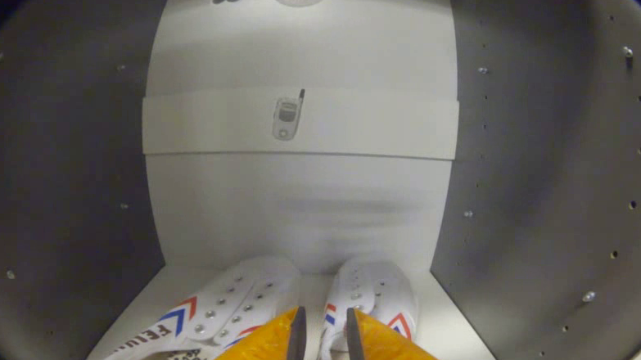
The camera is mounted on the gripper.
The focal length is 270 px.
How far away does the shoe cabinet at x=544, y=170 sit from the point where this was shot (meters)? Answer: The shoe cabinet at x=544, y=170 sits about 0.131 meters away.
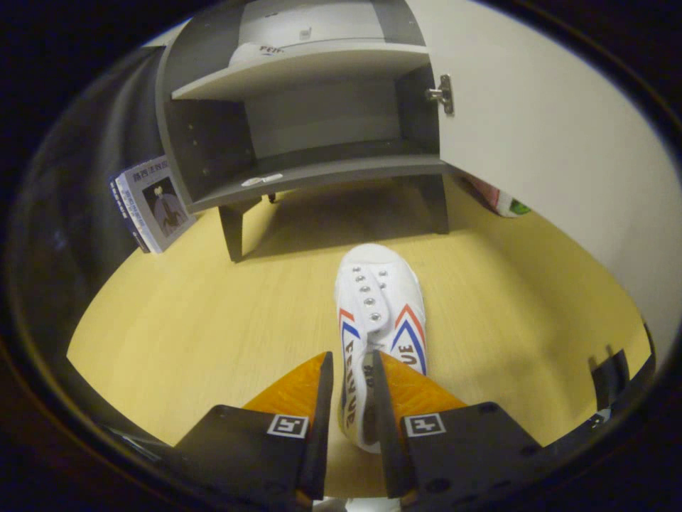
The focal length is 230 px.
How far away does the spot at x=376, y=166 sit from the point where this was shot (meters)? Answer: The spot at x=376, y=166 sits about 0.265 meters away.
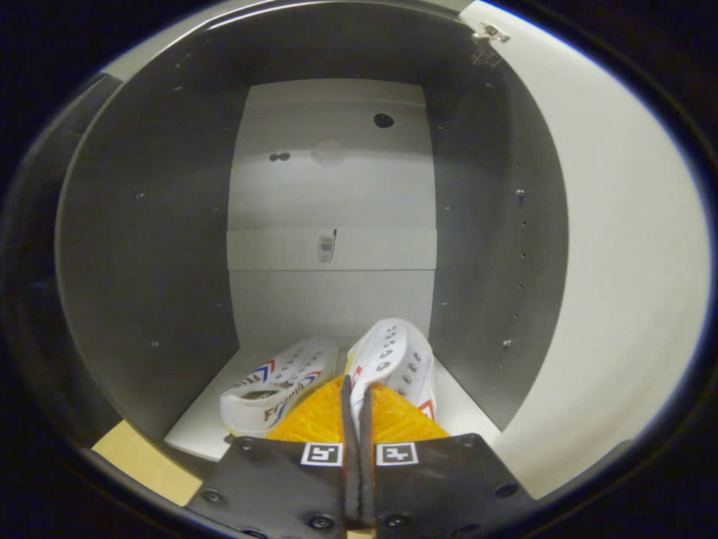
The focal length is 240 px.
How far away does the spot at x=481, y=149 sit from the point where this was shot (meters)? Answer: The spot at x=481, y=149 sits about 0.226 meters away.
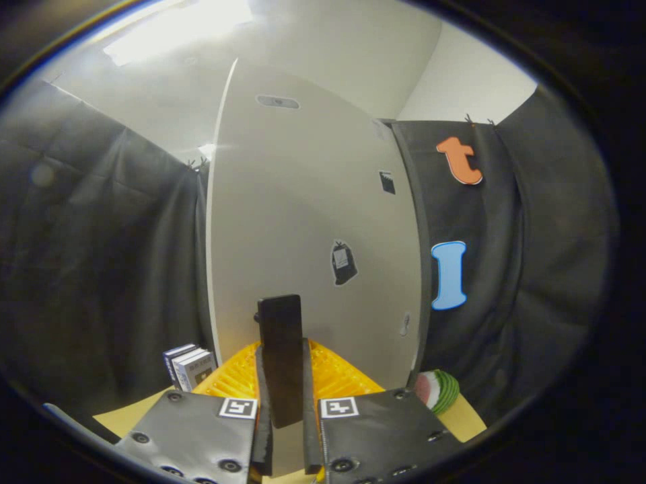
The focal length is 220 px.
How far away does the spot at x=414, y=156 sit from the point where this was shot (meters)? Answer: The spot at x=414, y=156 sits about 0.828 meters away.
